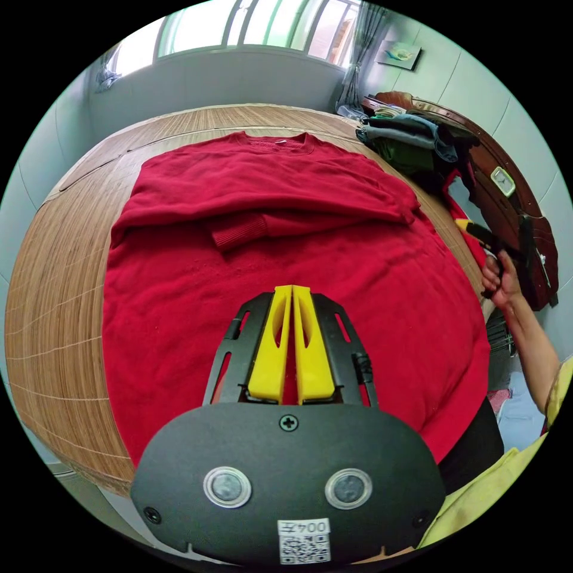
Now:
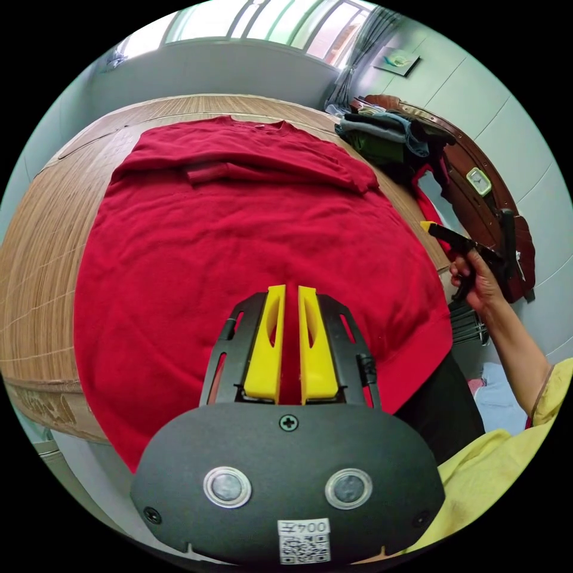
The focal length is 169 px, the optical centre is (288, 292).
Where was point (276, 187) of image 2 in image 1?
[325, 239]
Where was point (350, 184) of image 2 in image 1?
[400, 217]
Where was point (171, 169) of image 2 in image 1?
[186, 223]
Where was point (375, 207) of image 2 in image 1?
[422, 239]
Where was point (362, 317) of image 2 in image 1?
[422, 397]
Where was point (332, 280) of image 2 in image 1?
[399, 367]
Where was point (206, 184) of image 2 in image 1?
[240, 249]
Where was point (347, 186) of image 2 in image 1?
[397, 220]
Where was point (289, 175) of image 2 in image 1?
[337, 218]
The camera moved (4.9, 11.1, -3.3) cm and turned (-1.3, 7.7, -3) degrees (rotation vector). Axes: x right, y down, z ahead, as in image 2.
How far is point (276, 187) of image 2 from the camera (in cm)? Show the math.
Match in image 1: (325, 239)
Lens distortion: too large to triangulate
Estimated depth ≈ 27.2 cm
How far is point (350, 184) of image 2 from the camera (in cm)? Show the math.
Match in image 1: (400, 217)
Lens distortion: too large to triangulate
Estimated depth ≈ 34.2 cm
